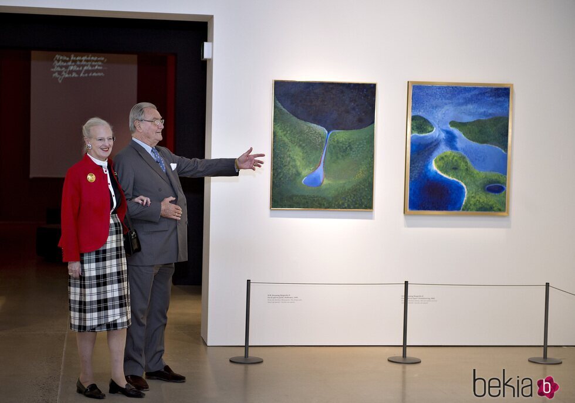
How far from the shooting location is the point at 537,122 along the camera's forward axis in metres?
6.67

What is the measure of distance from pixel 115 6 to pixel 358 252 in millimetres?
3049

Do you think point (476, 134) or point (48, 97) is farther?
point (48, 97)

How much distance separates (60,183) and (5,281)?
7.83 meters

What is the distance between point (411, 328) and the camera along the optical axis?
661 centimetres

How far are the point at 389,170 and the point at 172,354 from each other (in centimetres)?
251

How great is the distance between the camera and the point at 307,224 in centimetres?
646

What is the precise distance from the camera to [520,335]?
6699 mm

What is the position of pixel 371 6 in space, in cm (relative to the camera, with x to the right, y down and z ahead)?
(75, -175, 645)

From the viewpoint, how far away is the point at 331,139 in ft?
21.0

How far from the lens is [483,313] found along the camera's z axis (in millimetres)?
6660

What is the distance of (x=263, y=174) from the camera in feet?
21.0

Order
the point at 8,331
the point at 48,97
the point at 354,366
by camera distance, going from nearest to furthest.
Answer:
the point at 354,366 < the point at 8,331 < the point at 48,97

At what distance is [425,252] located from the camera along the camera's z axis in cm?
659

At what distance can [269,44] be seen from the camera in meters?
6.34

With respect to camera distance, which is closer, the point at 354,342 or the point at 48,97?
the point at 354,342

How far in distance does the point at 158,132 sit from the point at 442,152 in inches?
106

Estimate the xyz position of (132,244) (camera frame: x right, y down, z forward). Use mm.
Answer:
(-1045, 294, 4844)

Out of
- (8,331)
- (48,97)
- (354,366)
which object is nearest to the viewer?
(354,366)

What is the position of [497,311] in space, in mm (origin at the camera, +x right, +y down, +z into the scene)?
(1958, 1021, 6668)

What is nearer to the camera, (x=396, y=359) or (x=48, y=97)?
(x=396, y=359)

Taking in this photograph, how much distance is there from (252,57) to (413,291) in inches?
102

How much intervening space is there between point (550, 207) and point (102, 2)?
4.45 metres
